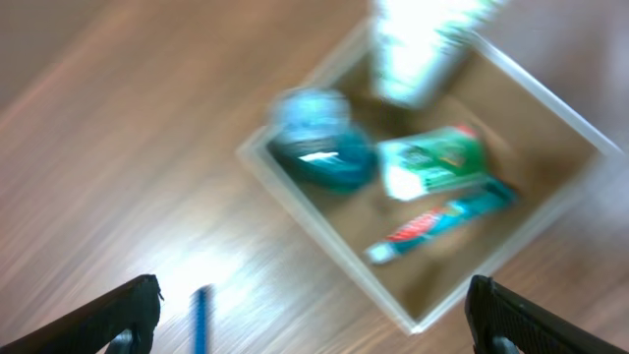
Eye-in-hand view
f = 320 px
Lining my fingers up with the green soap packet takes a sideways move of 11.4 cm to the right.
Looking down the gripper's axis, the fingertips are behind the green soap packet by 21.0 cm.
